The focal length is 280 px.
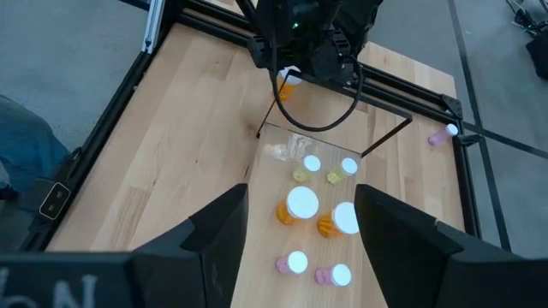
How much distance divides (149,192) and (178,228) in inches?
15.92

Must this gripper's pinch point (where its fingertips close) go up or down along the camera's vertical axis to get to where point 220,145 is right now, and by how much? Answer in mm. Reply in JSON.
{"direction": "up", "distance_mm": 33}

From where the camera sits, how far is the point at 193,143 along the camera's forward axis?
0.492 m

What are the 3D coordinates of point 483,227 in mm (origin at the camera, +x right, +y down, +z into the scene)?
(1304, 460, 1695)

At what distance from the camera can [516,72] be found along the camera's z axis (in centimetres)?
265.4

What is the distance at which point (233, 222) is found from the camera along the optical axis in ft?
0.272

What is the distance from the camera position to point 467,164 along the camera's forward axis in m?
0.637

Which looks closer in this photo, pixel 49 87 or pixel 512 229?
pixel 49 87

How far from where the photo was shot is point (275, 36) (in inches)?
14.58

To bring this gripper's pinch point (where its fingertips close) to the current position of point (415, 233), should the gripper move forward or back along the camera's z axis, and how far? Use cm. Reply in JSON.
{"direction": "back", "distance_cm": 4.1}

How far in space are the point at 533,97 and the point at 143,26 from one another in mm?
3317

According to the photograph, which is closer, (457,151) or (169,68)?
(169,68)

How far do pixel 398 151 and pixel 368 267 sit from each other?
27.3cm

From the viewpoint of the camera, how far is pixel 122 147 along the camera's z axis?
454mm

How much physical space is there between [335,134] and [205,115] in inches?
10.71

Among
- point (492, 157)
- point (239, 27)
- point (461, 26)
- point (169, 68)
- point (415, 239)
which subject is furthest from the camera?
point (461, 26)

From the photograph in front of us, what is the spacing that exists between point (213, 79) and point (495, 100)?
271.2cm

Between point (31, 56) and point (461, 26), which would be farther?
point (461, 26)

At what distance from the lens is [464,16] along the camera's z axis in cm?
285.2

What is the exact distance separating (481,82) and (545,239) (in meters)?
1.337

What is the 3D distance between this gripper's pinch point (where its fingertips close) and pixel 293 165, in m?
0.370

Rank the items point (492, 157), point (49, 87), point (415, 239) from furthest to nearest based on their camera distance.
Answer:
point (492, 157), point (49, 87), point (415, 239)

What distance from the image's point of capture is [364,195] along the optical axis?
0.317ft

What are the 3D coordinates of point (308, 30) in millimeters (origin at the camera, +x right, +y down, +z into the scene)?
(52, -177, 400)

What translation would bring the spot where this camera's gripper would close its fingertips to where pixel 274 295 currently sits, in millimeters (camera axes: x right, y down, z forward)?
(-8, 178, 271)

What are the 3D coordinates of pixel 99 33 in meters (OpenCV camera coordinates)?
(-0.928, -0.640, 1.469)

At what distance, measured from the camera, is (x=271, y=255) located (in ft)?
1.323
